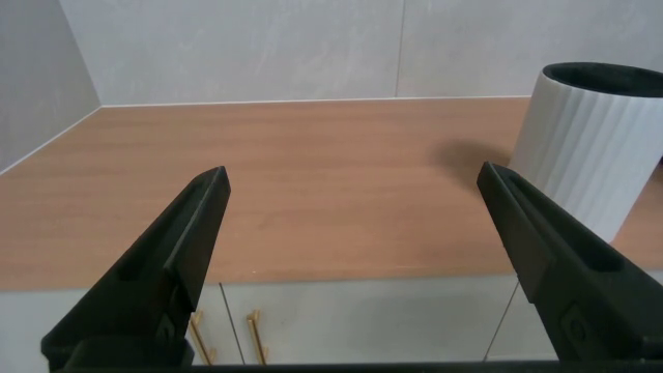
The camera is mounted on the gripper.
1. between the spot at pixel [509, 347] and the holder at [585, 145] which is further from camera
the spot at pixel [509, 347]
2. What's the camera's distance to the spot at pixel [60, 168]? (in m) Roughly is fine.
0.58 m
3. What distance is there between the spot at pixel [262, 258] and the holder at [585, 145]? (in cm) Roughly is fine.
38 cm
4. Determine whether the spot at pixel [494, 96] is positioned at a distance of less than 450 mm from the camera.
no
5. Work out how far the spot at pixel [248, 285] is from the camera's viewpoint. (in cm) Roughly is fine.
40 cm
